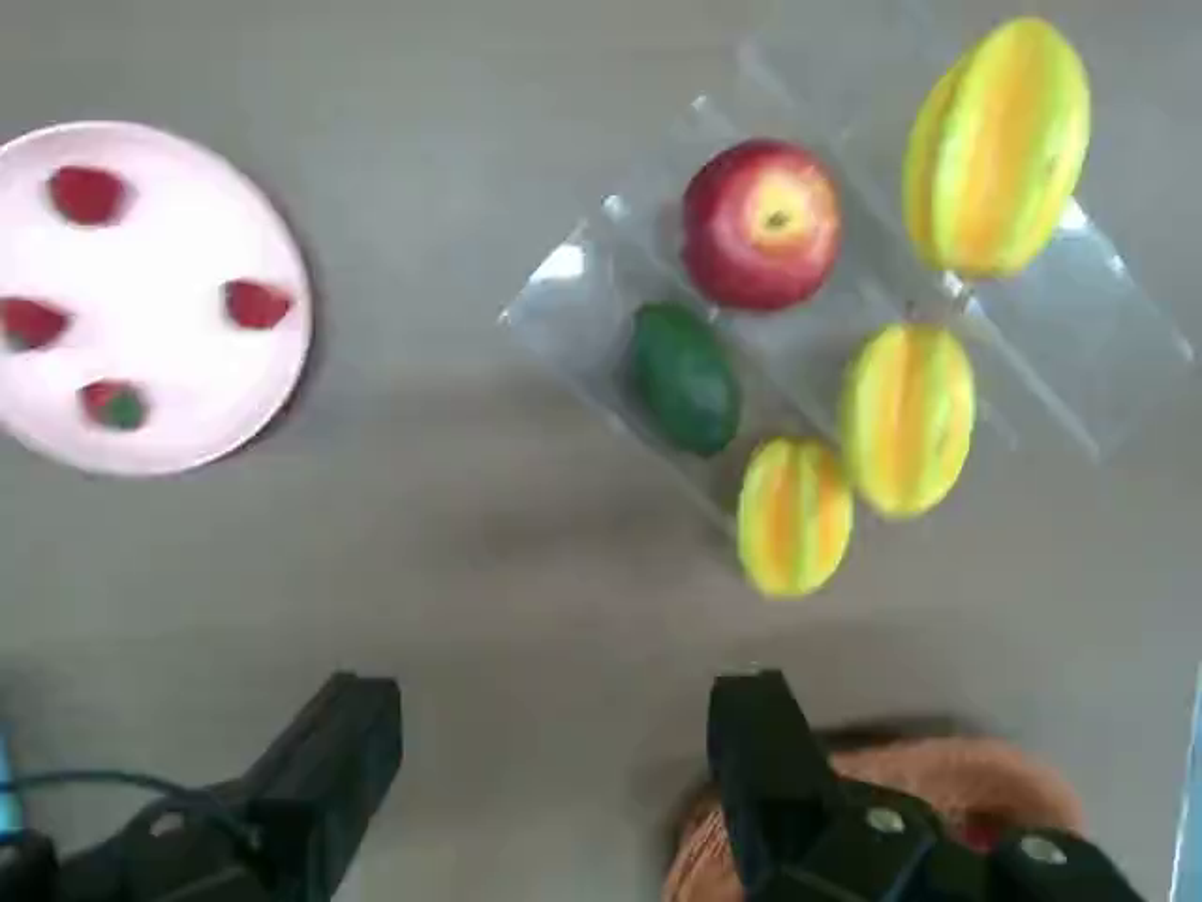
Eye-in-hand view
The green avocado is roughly 2.3 in across.
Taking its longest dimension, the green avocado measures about 3.7 in.
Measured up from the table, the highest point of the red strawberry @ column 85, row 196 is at 0.9 in.
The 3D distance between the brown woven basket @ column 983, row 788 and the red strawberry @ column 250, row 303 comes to 25.5 in.
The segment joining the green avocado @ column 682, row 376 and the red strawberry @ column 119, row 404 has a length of 13.3 in.
